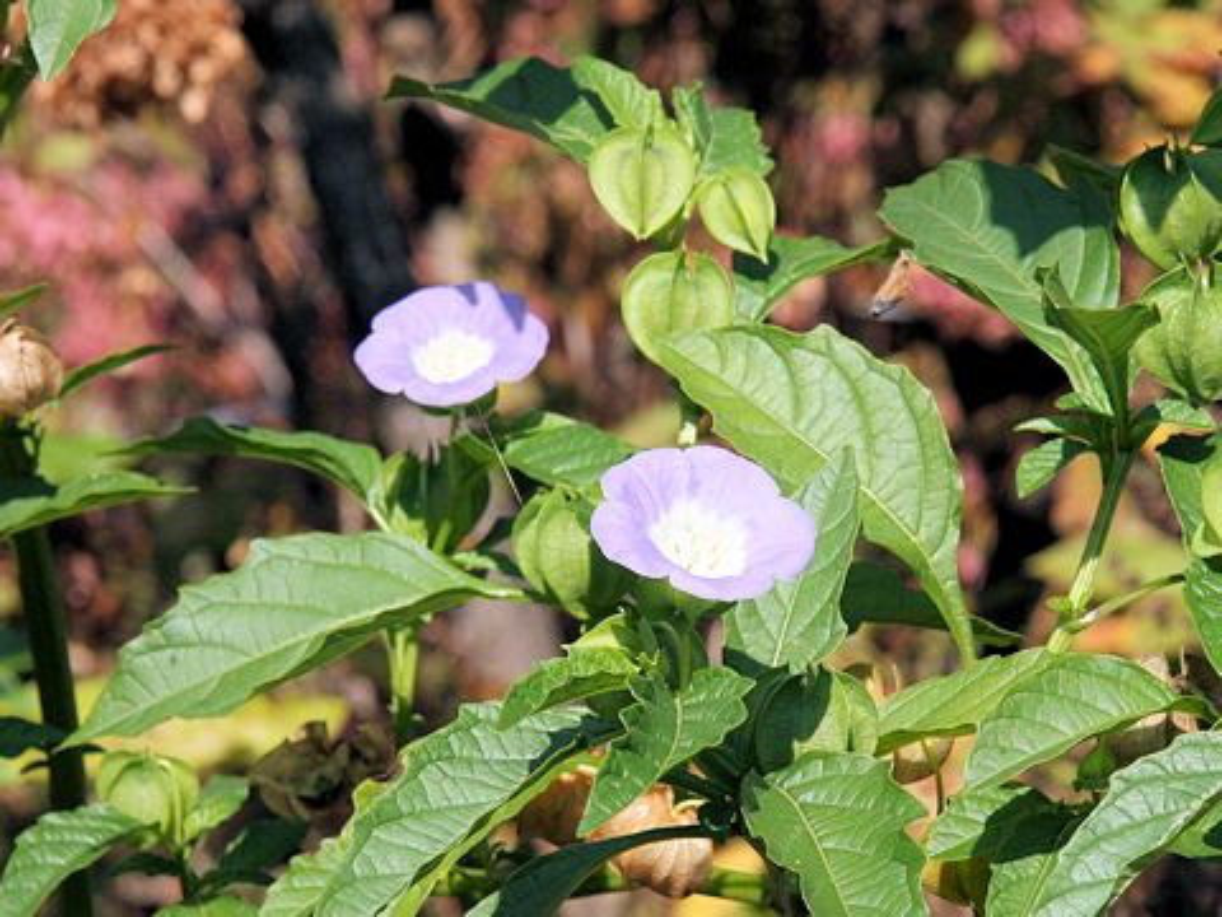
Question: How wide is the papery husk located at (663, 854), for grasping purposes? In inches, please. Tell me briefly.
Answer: Roughly 0.7 inches.

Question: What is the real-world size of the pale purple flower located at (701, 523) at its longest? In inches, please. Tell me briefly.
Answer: About 1.3 inches.

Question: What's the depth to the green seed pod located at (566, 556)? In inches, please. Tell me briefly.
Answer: Roughly 14.5 inches.

